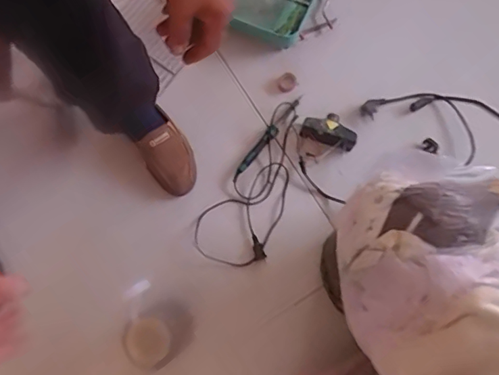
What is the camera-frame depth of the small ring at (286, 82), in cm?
112.5
